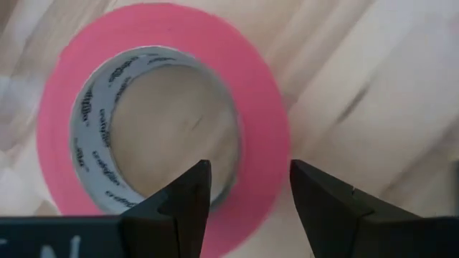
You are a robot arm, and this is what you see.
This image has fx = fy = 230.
Tell me whether the pink-red tape roll at x=177, y=27 is left or right of the end effector.
Answer: My answer: left.
At what distance from the camera does the pink-red tape roll at x=177, y=27 appear?
Answer: Its depth is about 9.1cm.
